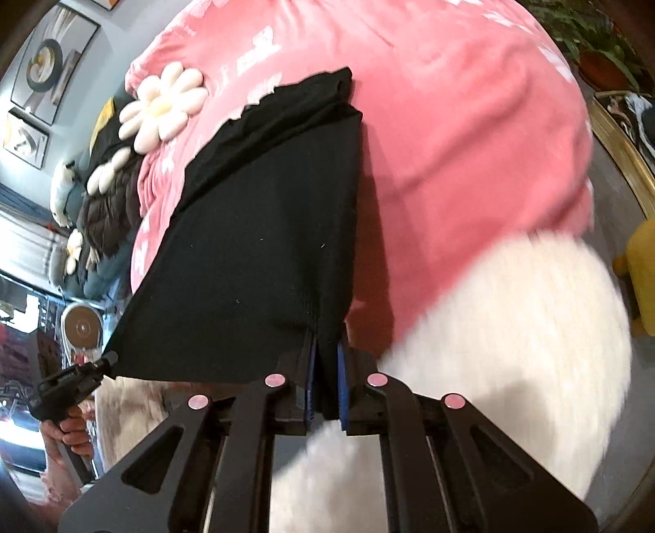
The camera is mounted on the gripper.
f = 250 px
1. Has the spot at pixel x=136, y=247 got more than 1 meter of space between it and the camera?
No
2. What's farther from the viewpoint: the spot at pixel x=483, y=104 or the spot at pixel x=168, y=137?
The spot at pixel x=168, y=137
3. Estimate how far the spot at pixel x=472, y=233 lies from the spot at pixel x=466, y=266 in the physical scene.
0.034 meters
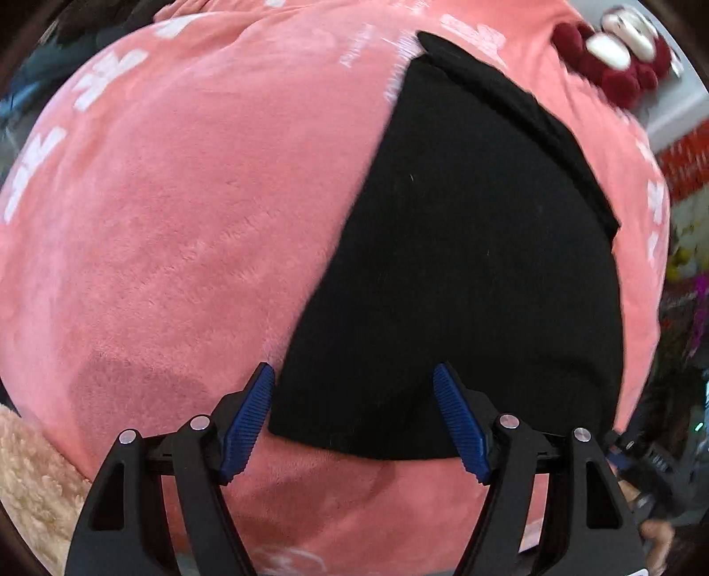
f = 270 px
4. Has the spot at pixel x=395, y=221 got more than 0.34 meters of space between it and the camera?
No
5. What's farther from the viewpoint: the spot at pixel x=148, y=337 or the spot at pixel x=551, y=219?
The spot at pixel x=551, y=219
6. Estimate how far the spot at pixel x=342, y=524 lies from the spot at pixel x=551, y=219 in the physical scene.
0.265 meters
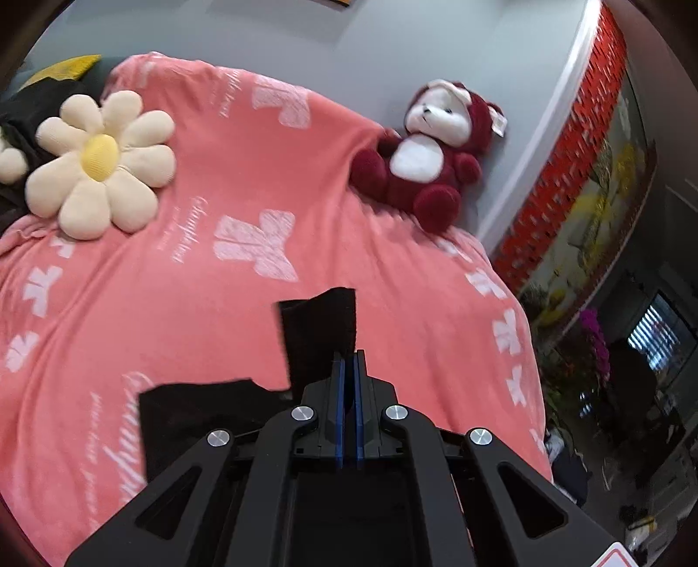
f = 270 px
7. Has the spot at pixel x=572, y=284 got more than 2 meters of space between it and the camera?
No
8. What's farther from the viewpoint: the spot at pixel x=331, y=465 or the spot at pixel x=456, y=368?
The spot at pixel x=456, y=368
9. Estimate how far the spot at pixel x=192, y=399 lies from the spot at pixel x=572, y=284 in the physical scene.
1.774 meters
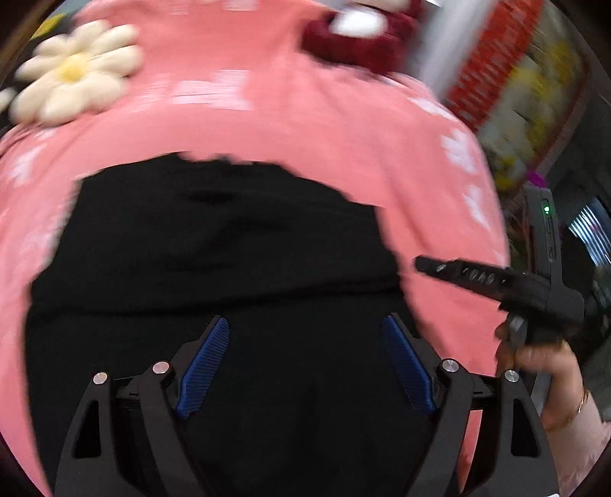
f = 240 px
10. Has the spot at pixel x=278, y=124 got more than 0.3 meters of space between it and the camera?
Yes
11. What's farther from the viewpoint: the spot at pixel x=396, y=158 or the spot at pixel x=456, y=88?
The spot at pixel x=456, y=88
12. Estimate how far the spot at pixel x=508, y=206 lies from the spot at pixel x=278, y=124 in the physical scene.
1.865 meters
